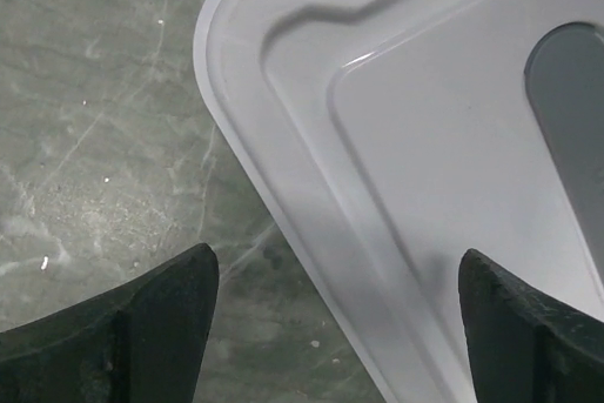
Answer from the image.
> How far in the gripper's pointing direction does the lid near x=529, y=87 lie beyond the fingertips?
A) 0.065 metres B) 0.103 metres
A
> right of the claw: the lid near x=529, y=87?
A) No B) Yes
B
